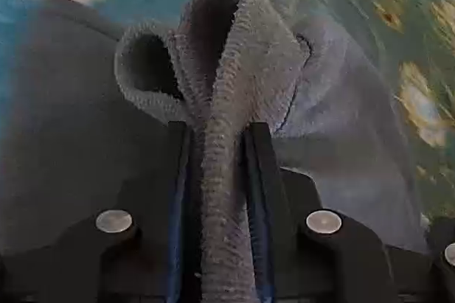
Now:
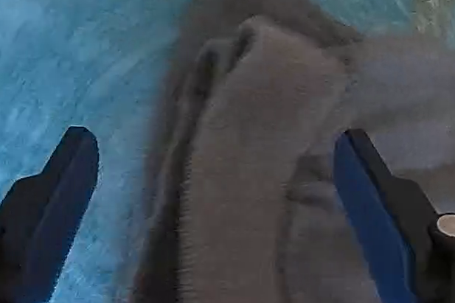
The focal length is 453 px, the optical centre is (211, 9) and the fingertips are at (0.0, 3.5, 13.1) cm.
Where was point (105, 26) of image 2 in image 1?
out of view
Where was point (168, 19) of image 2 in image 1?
out of view
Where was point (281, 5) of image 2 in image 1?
[97, 43]
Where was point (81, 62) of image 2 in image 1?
out of view
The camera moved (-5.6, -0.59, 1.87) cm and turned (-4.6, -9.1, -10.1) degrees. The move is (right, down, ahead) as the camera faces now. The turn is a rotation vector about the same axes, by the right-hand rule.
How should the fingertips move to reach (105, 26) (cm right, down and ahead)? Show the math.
Match in image 1: out of view, so can't triangulate
Depth by eye ~ 19.3 cm
Right of the camera = (x - centre x) * depth / focal length = (105 - 211) * 19.3 / 453 = -4.5 cm
Down from the camera = (y - centre y) * depth / focal length = (26 - 9) * 19.3 / 453 = 0.7 cm
Offset = (right, down, depth) - fingertips = (-4.5, 0.7, 19.3) - (0.0, 3.5, 13.1) = (-4.5, -2.8, 6.2) cm
Between the fingers? no
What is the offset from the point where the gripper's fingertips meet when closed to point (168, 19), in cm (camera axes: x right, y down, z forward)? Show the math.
Match in image 1: out of view, so can't triangulate
Depth by eye ~ 21.0 cm
Right of the camera = (x - centre x) * depth / focal length = (168 - 211) * 21.0 / 453 = -2.0 cm
Down from the camera = (y - centre y) * depth / focal length = (19 - 9) * 21.0 / 453 = 0.5 cm
Offset = (right, down, depth) - fingertips = (-2.0, 0.5, 21.0) - (0.0, 3.5, 13.1) = (-2.0, -3.0, 7.9) cm
Between the fingers? no
